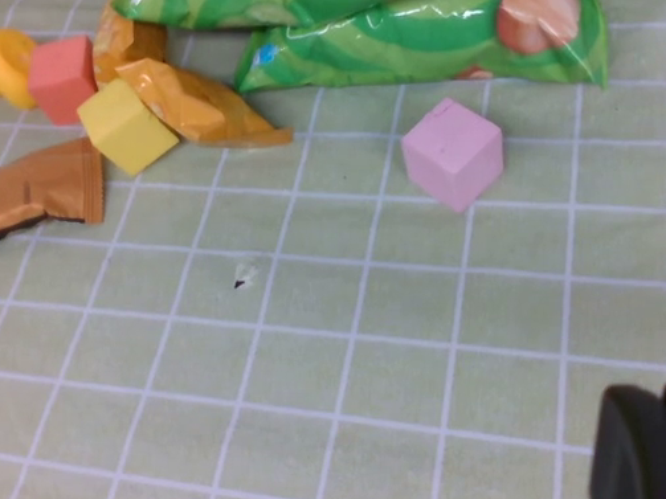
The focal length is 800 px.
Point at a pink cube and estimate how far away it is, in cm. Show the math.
Position in the image: (453, 148)
Opposite edges: (420, 187), (487, 120)
Size in pixels = sqrt((487 - 420)**2 + (187 - 120)**2) = 95 px
Physical size ~ 4.7 cm
Depth = focal length * physical size / size in pixels = 800 * 4.7 / 95 = 39.6 cm
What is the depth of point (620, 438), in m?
0.105
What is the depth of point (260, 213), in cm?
42.9
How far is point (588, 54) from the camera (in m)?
0.392
